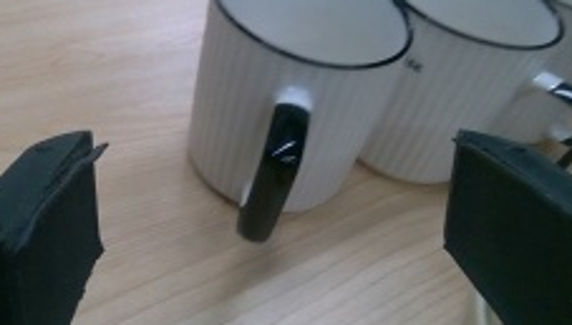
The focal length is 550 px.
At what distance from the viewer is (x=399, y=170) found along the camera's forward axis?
299 millimetres

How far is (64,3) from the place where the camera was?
0.35 metres

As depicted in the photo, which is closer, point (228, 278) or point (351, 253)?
point (228, 278)

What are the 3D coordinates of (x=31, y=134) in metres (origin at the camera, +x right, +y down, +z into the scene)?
(-0.130, -0.014, 0.264)

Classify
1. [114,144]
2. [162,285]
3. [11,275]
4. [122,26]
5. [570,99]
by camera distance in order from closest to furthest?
[11,275]
[162,285]
[570,99]
[114,144]
[122,26]

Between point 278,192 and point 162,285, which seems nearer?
point 278,192

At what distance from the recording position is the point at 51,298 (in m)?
0.08

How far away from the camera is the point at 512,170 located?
7.4 centimetres

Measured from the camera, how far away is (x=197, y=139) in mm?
261

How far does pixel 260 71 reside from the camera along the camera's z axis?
206 mm

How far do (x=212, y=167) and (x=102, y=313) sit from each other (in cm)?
8.2

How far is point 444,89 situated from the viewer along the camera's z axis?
25.7cm

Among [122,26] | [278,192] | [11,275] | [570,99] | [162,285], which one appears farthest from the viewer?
[122,26]

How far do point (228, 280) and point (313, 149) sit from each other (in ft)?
0.22

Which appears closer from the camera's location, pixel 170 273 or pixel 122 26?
pixel 170 273

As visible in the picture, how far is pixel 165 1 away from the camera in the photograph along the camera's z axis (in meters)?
0.38

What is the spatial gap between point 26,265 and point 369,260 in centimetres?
21.4

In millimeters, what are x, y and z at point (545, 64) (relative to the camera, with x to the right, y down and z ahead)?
(115, -45, 259)

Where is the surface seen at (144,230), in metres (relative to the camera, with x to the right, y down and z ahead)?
(-0.065, 0.031, 0.245)

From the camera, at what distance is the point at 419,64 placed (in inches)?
9.99

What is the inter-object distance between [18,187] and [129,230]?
0.17 m

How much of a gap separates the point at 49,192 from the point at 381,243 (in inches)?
8.55

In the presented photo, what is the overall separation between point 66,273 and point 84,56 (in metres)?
0.26
